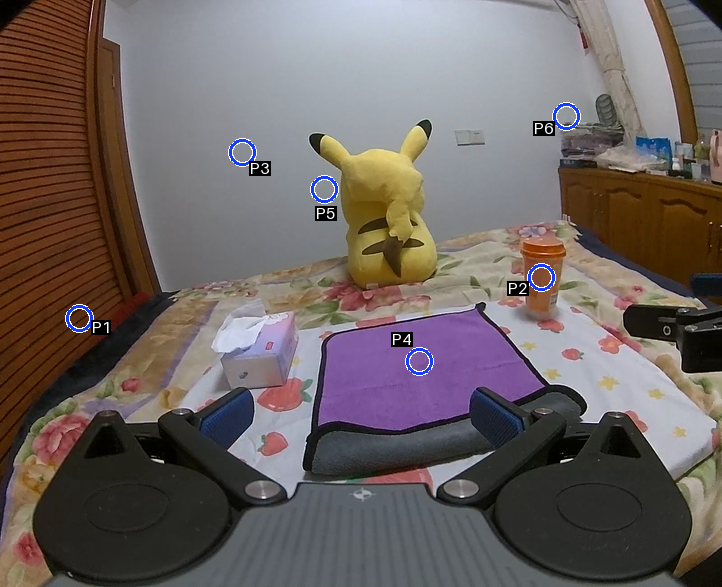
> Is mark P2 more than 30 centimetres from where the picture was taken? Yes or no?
Yes
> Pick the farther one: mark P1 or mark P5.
Mark P5
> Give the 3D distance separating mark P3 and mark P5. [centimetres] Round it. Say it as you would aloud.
Fifty centimetres
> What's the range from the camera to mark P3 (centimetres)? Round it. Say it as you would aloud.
One hundred fifty-eight centimetres
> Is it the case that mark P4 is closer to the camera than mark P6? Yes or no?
Yes
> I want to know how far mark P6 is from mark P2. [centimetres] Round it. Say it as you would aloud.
One hundred eighty-three centimetres
